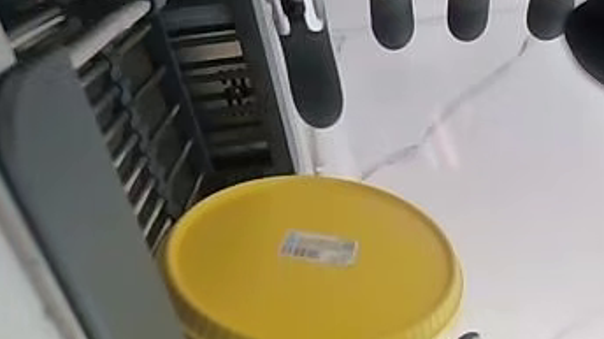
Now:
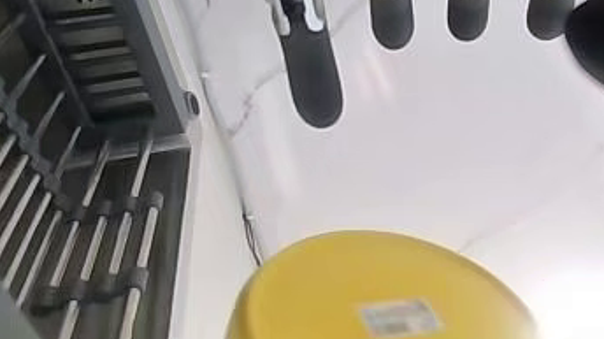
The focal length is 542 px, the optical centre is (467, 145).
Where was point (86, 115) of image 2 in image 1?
[209, 161]
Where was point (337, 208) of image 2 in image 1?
hidden
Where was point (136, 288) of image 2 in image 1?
out of view
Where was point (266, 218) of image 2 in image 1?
hidden
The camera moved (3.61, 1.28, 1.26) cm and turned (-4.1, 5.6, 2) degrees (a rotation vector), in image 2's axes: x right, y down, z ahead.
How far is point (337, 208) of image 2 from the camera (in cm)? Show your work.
Match in image 1: hidden, so can't triangulate
Depth: about 82.0 cm
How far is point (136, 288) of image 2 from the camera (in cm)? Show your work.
Match in image 1: out of view, so can't triangulate
Depth: about 36.0 cm
